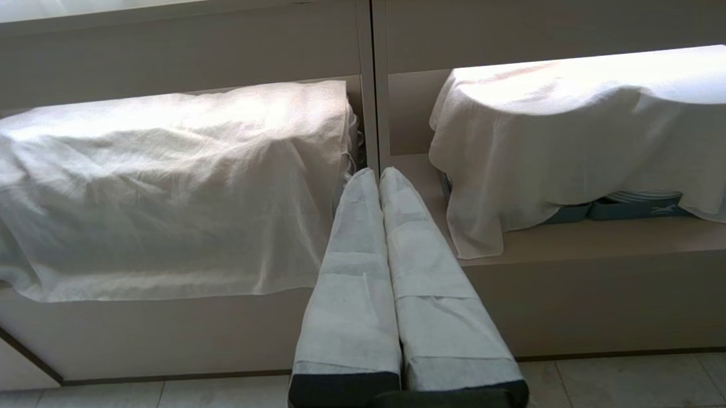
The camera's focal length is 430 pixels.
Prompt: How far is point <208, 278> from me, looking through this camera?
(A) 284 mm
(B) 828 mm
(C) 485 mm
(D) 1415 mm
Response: (B)

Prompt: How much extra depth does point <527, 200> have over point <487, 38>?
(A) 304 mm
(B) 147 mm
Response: (A)

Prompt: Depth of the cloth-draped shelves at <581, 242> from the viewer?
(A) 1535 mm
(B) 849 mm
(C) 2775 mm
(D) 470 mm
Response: (B)

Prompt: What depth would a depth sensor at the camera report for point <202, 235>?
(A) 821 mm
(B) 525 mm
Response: (A)

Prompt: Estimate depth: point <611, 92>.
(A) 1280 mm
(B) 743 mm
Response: (B)

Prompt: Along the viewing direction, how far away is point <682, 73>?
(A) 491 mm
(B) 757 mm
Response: (B)

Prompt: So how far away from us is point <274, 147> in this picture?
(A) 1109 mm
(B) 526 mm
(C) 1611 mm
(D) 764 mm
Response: (D)

